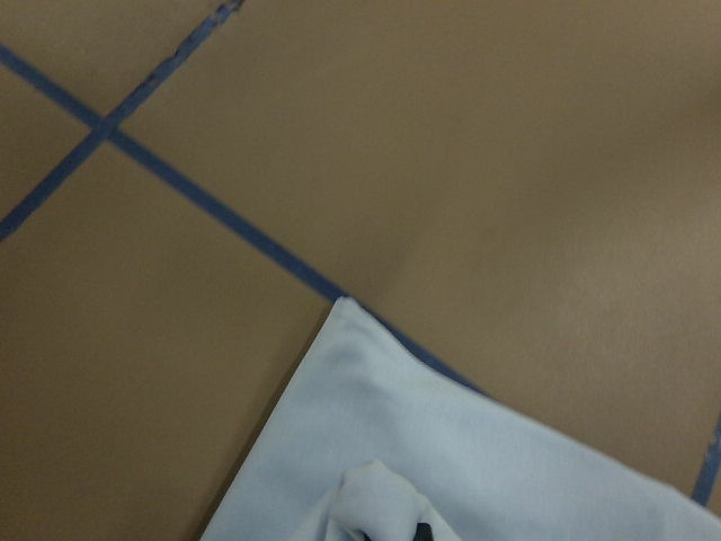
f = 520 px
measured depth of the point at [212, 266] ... 29.7 centimeters
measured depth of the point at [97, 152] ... 30.9 centimeters
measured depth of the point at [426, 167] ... 33.2 centimeters
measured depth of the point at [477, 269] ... 31.4 centimeters
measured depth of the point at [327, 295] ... 29.9 centimeters
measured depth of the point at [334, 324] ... 29.2 centimeters
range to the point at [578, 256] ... 32.5 centimeters
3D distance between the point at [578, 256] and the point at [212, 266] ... 22.1 centimeters
